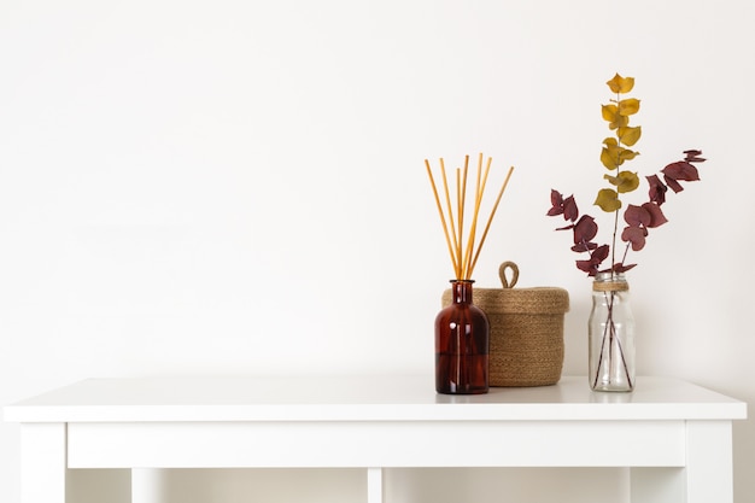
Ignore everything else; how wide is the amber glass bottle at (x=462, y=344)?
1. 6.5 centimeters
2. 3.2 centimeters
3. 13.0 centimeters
1

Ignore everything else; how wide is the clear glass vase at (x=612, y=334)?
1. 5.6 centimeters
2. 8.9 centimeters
1

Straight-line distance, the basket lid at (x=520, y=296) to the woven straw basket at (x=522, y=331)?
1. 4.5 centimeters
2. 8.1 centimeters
1

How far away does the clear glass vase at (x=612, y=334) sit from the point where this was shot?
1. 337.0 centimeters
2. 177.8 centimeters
2

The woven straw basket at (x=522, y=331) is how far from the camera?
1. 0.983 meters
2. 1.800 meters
2

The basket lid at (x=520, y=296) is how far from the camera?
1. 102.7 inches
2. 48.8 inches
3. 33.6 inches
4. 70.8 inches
4

